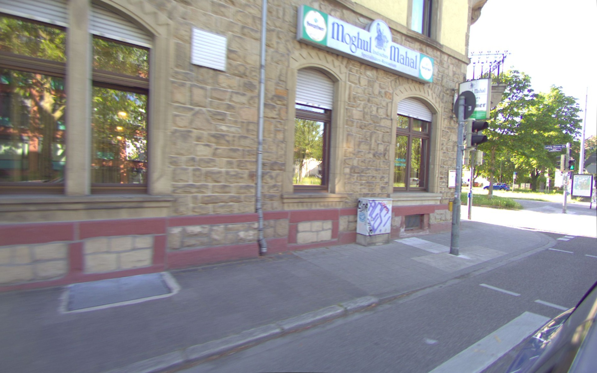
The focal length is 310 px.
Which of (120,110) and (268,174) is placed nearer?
(120,110)

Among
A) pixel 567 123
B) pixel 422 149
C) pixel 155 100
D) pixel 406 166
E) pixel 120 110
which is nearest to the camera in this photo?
pixel 155 100

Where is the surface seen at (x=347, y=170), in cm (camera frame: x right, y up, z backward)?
(118, 26, -683)

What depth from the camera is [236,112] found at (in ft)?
17.0

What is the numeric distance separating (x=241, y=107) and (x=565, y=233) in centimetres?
1066

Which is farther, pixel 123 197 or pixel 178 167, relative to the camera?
pixel 178 167

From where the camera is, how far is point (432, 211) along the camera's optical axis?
8613mm

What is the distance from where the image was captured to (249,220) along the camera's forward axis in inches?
211

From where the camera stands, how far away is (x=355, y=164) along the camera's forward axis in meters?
6.96

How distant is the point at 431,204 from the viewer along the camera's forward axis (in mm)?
8563

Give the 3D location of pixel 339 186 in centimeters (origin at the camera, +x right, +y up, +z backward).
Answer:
(98, -7, -671)

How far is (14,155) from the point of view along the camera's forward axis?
4102 millimetres

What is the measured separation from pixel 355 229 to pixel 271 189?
2.33m

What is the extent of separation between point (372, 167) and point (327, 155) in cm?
121

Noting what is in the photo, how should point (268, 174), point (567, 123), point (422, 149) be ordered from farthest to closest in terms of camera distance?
point (567, 123), point (422, 149), point (268, 174)

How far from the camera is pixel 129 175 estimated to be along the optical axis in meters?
4.86

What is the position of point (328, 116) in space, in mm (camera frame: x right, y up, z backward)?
(737, 1384, -6700)

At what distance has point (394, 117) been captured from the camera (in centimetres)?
762

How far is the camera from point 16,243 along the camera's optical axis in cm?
363

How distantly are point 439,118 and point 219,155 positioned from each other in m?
6.64

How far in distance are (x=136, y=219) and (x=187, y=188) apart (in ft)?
2.70

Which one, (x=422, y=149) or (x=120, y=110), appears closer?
(x=120, y=110)

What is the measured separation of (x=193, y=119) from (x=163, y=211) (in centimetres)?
142
